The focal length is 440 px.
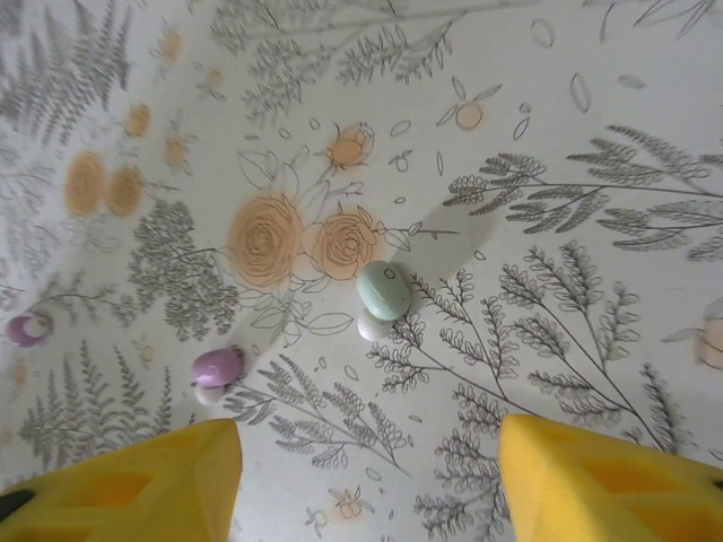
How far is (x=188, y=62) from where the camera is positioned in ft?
0.738

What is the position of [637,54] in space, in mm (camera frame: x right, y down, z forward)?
(81, -64, 129)

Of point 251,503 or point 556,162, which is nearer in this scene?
point 556,162

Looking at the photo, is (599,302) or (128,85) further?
(128,85)

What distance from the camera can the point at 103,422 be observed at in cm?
23.6

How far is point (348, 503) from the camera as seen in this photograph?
6.43 inches

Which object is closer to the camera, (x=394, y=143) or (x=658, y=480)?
(x=658, y=480)

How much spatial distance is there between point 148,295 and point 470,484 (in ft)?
0.582

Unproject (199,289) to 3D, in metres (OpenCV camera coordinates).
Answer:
(-0.078, 0.009, 0.208)

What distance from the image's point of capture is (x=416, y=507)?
0.495ft

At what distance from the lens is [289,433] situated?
17.8cm

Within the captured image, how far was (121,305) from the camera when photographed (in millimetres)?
236

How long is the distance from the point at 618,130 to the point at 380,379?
0.112m

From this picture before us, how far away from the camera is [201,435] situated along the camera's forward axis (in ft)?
0.268

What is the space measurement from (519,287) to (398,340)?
4.6 cm

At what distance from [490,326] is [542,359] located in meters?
0.018

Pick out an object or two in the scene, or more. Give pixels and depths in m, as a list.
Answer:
- table (586, 158): 0.134 m

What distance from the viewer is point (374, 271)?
0.495 ft
